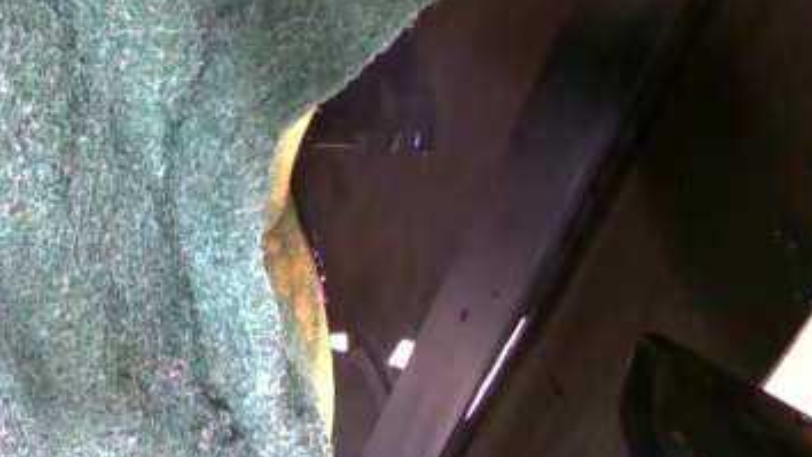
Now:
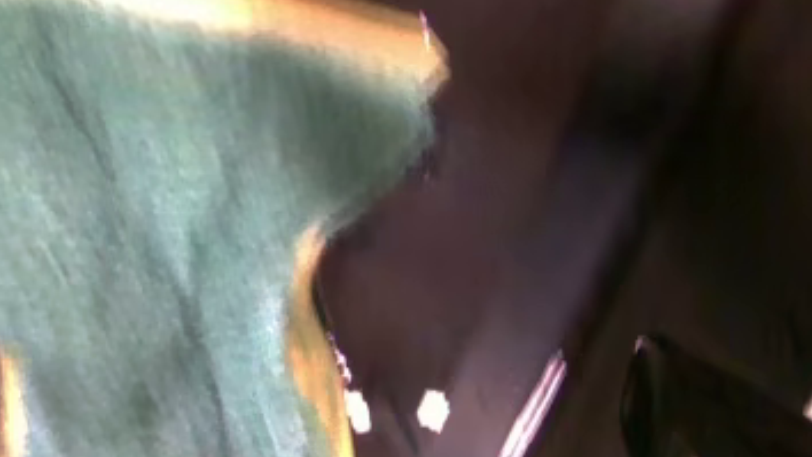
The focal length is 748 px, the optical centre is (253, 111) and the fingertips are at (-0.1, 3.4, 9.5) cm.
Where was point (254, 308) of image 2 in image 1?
[231, 187]
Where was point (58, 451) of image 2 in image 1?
[20, 345]
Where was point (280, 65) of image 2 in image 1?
out of view
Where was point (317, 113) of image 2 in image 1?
out of view
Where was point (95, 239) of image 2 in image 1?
[53, 106]
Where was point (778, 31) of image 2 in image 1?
out of view
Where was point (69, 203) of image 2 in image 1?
[25, 62]
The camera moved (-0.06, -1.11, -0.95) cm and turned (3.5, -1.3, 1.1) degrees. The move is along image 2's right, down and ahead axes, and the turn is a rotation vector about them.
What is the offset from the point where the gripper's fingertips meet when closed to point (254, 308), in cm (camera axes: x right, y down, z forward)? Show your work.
Same point in image 1: (231, 187)
Lens distortion: small
Corrected for the turn = (231, 187) rotated by (-3.5, 1.3, -1.1) degrees = (250, 234)
Disparity in y = 234 − 308 = -74 px
Pixels from centre = 234 − 111 = 123 px
Depth = (focal length × move down − pixels from centre × move ahead) ÷ disparity = (748 × (-1.11) − 123 × (-0.95)) ÷ (-74) = (-830.28 − (-116.85)) ÷ (-74) = -713.43 ÷ (-74) = 9.6 cm
Right of the camera = (x − centre x) × depth ÷ focal length = (254 − 253) × 9.6 ÷ 748 = 0.0 cm
Down from the camera = (y − centre y) × depth ÷ focal length = (308 − 111) × 9.6 ÷ 748 = 2.5 cm
Offset = (right, down, depth) − fingertips = (0.0, 2.5, 9.6) − (-0.1, 3.4, 9.5) = (0.1, -0.9, 0.1) cm
Is that point where the fingertips would close? yes
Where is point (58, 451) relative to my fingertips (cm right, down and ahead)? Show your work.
Same point in image 1: (20, 345)
Lens distortion: small
Corrected for the turn = (20, 345) rotated by (-3.5, 1.3, -1.1) degrees = (39, 399)
Disparity in y = 399 − 451 = -52 px
Pixels from centre = 399 − 111 = 288 px
Depth = (focal length × move down − pixels from centre × move ahead) ÷ disparity = (748 × (-1.11) − 288 × (-0.95)) ÷ (-52) = (-830.28 − (-273.6)) ÷ (-52) = -556.68 ÷ (-52) = 10.7 cm
Right of the camera = (x − centre x) × depth ÷ focal length = (58 − 253) × 10.7 ÷ 748 = -2.8 cm
Down from the camera = (y − centre y) × depth ÷ focal length = (451 − 111) × 10.7 ÷ 748 = 4.9 cm
Offset = (right, down, depth) − fingertips = (-2.8, 4.9, 10.7) − (-0.1, 3.4, 9.5) = (-2.7, 1.5, 1.2) cm
Is that point where the fingertips would close? no
